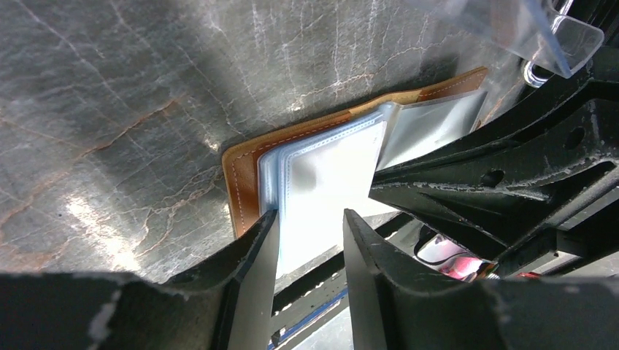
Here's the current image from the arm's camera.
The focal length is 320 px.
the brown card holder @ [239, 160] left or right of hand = left
